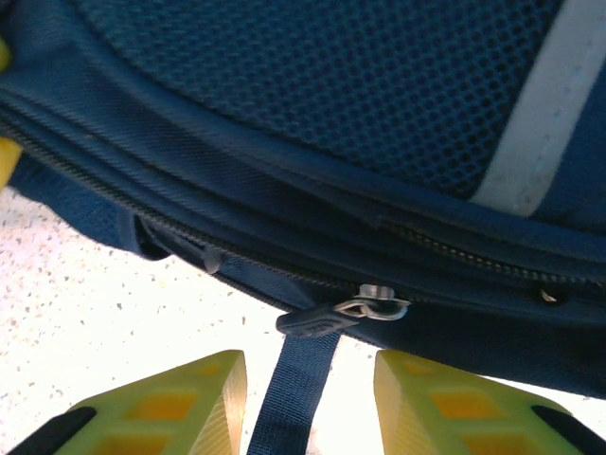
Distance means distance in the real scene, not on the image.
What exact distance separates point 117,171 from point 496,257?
0.087 m

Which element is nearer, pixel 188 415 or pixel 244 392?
pixel 188 415

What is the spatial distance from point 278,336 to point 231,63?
4.99 inches

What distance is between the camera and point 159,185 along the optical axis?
8.6 centimetres

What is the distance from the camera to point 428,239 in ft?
0.257

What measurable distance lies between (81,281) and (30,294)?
1.59 inches

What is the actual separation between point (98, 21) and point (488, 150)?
0.082 meters

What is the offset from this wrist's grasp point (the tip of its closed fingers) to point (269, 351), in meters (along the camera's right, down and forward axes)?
(-0.018, 0.021, 0.079)

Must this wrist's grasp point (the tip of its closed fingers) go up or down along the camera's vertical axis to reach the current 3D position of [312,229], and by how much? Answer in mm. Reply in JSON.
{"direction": "up", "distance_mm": 35}

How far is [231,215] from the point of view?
0.088 m

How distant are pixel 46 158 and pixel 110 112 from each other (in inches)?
0.87

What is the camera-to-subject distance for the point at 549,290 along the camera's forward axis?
82mm

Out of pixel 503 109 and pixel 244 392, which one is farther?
pixel 244 392

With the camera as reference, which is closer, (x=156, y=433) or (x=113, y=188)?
(x=156, y=433)

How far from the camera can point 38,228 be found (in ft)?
0.700

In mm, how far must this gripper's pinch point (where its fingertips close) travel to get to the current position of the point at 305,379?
70

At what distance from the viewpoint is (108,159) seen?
0.085m

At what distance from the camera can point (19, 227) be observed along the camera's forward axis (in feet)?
0.714

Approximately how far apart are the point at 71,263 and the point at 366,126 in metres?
0.200

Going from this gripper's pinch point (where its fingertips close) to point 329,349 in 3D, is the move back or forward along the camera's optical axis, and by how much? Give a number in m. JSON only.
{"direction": "forward", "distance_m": 0.066}

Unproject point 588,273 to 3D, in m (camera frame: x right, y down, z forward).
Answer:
(0.057, 0.008, 0.073)

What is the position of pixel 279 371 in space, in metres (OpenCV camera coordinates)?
(-0.011, 0.060, 0.159)

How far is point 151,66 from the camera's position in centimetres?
7.5

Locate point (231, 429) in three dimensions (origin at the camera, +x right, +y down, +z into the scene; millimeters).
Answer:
(-16, 43, 80)

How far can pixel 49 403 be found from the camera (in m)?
0.213
